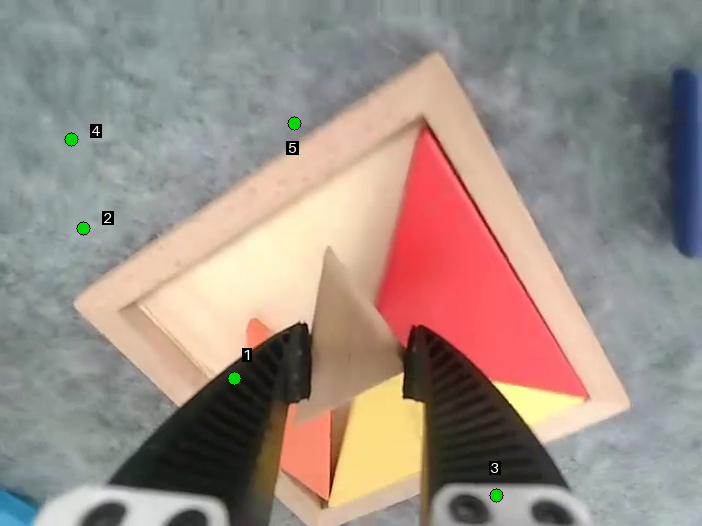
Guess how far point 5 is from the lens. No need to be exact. The camera sees point 5 at a depth of 124 millimeters.
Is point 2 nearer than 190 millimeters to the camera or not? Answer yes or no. yes
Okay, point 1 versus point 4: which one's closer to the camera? Between point 1 and point 4, the one that comes first in depth is point 1.
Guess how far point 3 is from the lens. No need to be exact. Looking through the camera, point 3 is about 72 millimeters away.
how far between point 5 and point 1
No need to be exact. A string stretched from point 5 to point 1 would measure 64 millimeters.
